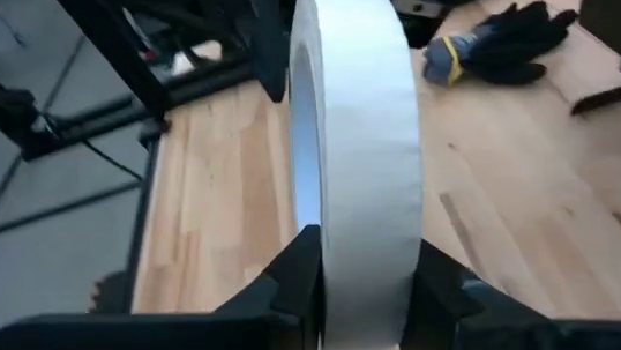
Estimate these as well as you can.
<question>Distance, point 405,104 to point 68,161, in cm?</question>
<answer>about 264.1cm</answer>
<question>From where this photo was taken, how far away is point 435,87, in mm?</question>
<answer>about 489mm</answer>
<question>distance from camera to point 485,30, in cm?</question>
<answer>about 47.1cm</answer>
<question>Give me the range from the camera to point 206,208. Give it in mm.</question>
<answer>about 484mm</answer>
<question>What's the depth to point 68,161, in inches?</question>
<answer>about 88.9in</answer>
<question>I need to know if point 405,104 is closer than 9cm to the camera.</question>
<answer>yes</answer>
